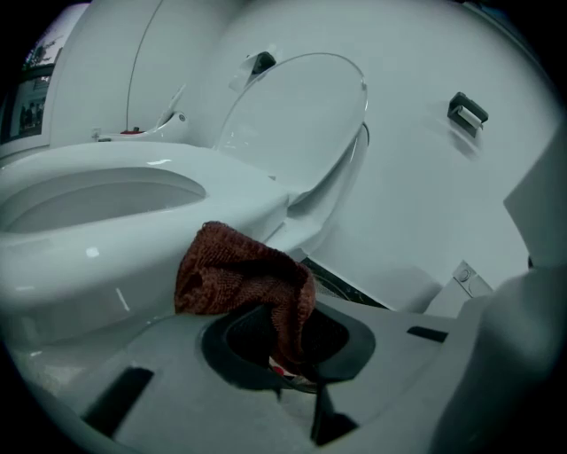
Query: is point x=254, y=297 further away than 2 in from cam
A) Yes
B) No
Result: A)
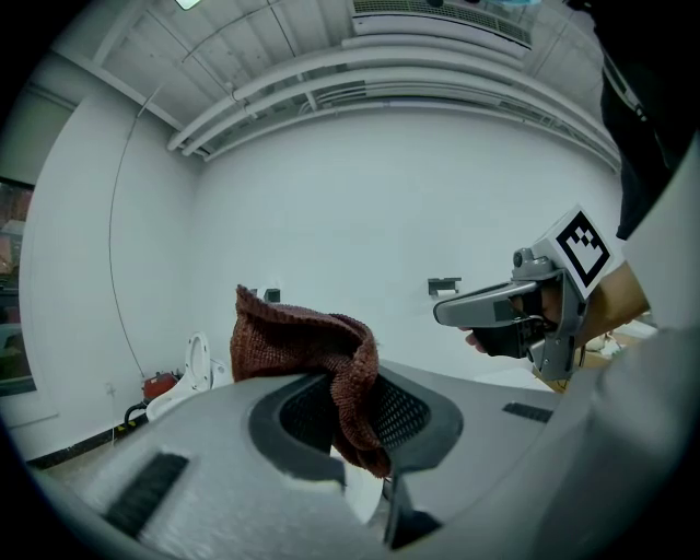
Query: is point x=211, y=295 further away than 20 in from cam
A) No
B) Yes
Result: B)
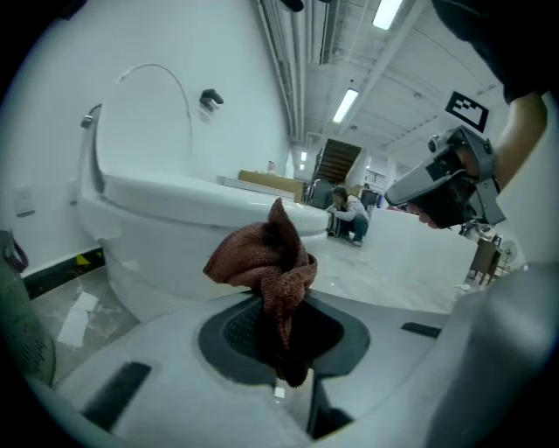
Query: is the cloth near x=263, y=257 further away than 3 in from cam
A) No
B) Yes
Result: B)
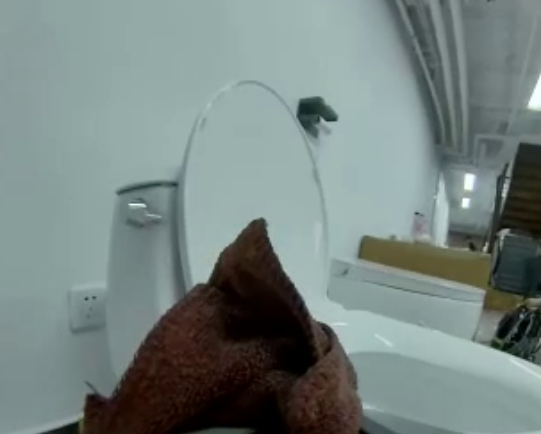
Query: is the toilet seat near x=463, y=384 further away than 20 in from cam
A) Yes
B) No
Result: B)
